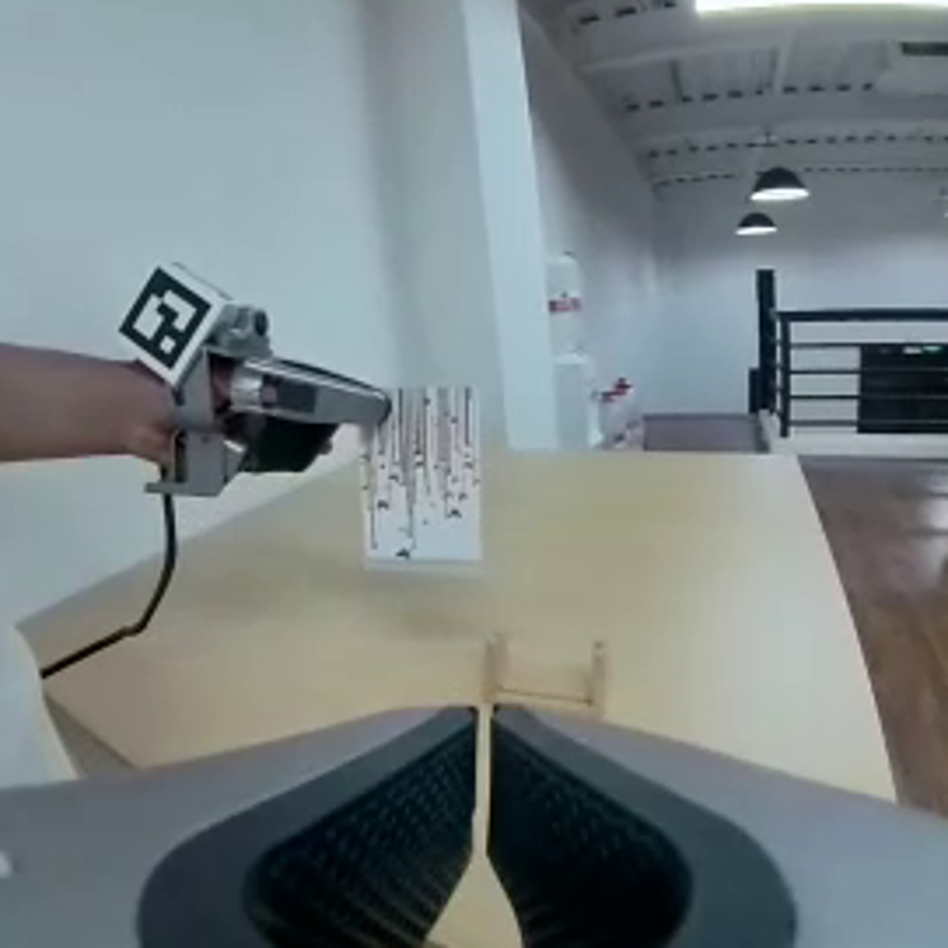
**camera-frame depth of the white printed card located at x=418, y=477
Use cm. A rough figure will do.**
about 39 cm

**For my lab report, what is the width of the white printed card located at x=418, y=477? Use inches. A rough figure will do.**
about 3 in

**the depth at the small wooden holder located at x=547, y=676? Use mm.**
about 431 mm

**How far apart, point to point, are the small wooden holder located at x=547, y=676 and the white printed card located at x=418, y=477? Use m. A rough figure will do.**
about 0.21 m

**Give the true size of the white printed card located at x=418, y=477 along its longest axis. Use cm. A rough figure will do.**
about 13 cm

